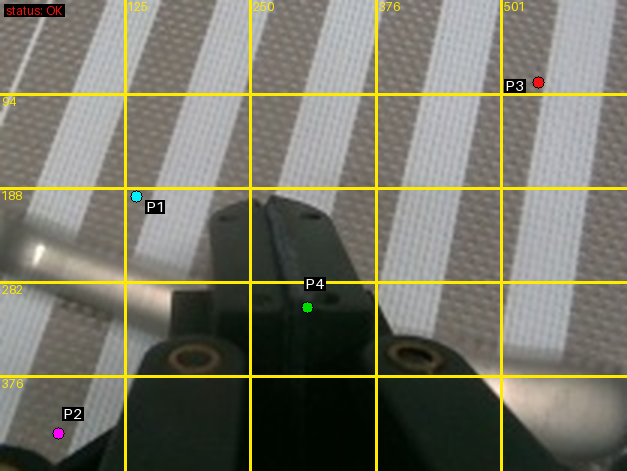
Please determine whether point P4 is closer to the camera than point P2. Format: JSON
{"result": true}
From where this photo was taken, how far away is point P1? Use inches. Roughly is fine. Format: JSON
{"result_in": 5}
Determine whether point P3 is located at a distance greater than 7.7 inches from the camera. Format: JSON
{"result": false}
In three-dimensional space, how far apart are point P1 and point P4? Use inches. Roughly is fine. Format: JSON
{"result_in": 2}
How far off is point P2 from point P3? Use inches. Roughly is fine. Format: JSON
{"result_in": 4}
